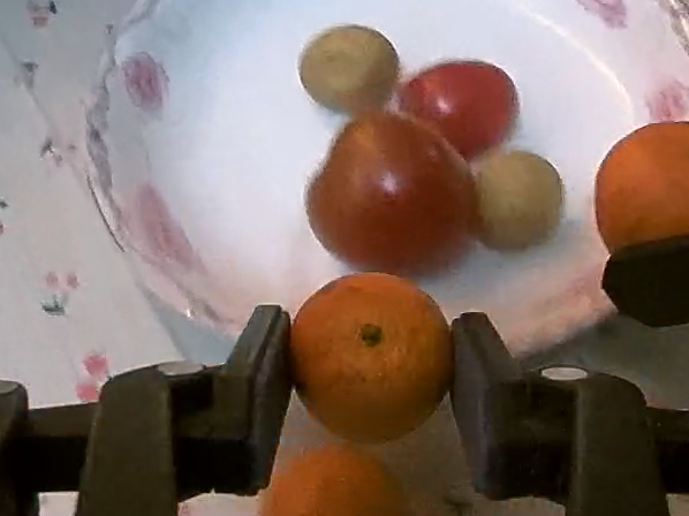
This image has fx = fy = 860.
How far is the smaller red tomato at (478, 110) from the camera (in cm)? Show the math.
Actual size ≈ 3.0 cm
Edges: (423, 70), (509, 133)
Size in pixels = sqrt((509 - 423)^2 + (133 - 70)^2) = 107 px
Distance = focal length * actual size / size in pixels = 860 * 3.0 / 107 = 24.1 cm
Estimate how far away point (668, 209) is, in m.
0.16
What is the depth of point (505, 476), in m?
0.10
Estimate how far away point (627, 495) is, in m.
0.07
